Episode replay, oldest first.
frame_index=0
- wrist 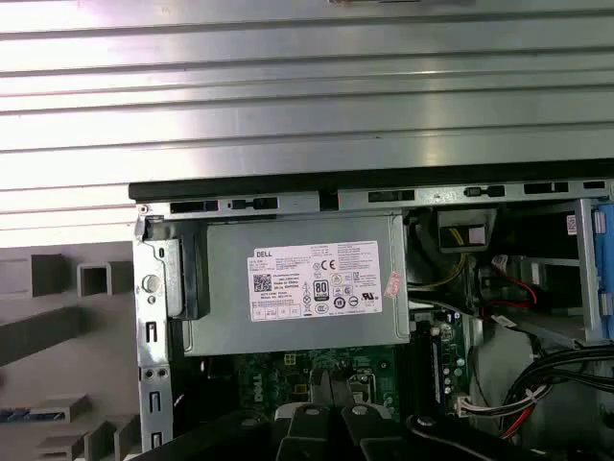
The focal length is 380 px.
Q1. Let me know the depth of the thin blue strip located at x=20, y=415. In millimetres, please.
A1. 346 mm

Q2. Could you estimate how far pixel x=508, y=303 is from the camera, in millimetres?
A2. 315 mm

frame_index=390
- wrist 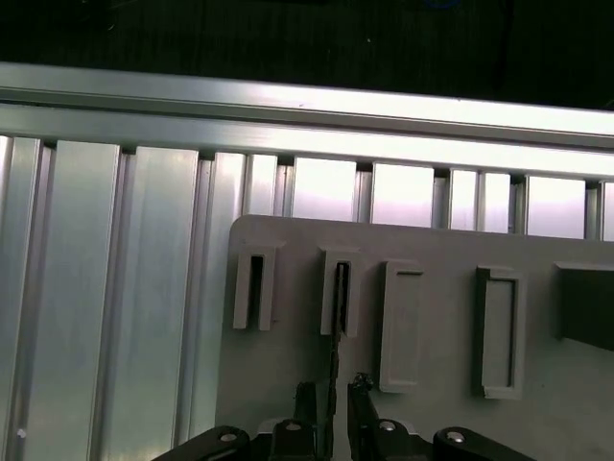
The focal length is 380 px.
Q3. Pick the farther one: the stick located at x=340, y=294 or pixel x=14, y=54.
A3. pixel x=14, y=54

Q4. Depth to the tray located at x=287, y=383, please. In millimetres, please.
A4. 178 mm

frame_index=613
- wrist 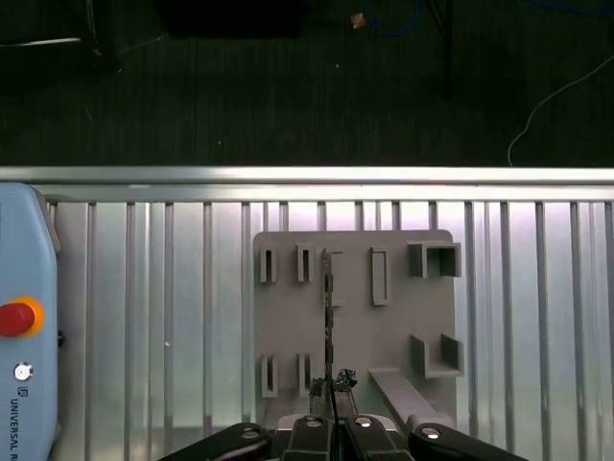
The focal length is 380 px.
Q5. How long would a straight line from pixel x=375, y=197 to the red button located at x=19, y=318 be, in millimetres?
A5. 347 mm

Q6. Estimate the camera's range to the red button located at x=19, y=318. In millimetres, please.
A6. 322 mm

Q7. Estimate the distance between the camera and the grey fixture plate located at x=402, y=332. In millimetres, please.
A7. 391 mm

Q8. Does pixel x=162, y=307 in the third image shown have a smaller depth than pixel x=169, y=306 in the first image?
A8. no

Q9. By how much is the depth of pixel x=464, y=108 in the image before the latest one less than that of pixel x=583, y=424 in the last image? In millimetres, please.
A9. 211 mm

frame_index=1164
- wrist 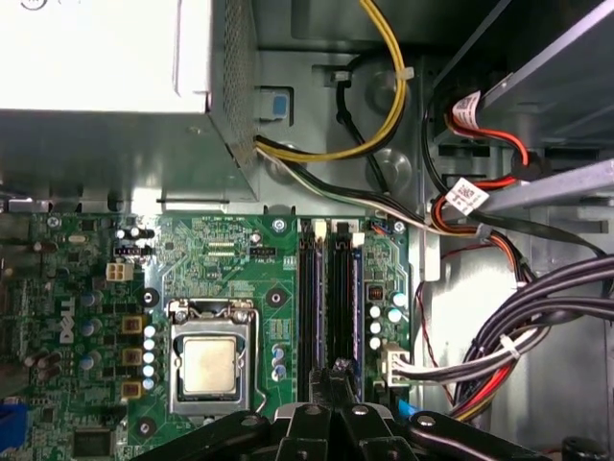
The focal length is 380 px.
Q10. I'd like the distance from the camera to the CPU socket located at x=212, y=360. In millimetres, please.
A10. 219 mm

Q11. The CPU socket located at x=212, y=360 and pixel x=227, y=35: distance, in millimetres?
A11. 172 mm

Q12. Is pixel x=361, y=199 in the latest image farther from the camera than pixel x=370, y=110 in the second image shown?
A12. yes

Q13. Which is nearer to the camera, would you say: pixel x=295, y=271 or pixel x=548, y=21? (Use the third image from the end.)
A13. pixel x=295, y=271

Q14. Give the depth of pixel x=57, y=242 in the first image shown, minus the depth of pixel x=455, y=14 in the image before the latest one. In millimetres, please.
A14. -893 mm

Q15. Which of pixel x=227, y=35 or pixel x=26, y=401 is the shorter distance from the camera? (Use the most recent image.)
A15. pixel x=227, y=35

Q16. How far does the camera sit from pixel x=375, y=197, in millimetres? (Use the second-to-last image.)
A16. 401 mm

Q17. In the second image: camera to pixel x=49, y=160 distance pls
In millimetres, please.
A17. 186 mm

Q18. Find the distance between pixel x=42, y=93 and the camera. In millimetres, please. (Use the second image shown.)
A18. 185 mm

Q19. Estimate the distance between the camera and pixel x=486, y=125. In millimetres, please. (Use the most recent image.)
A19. 200 mm

